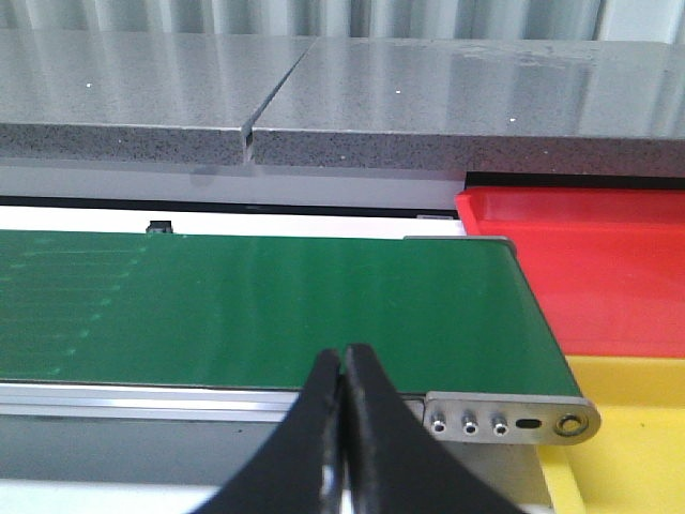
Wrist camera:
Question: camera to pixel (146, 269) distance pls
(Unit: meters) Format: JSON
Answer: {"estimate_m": 0.342}

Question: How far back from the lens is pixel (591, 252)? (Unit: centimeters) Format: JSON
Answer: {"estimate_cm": 49.8}

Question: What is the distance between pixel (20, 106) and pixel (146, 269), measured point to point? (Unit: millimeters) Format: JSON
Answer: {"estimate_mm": 358}

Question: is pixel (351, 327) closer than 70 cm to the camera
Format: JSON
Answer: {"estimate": true}

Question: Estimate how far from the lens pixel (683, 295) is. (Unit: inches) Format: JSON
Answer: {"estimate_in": 17.2}

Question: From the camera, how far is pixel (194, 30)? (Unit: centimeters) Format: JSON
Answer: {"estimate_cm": 109.5}

